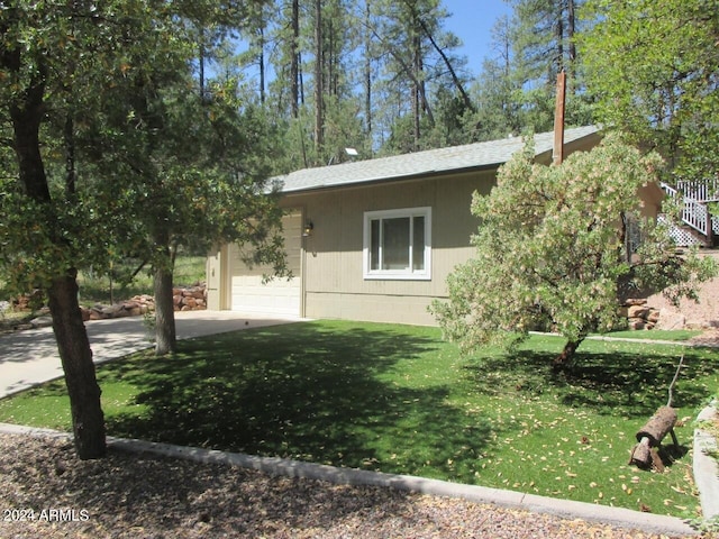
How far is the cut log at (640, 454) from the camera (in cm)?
392.0
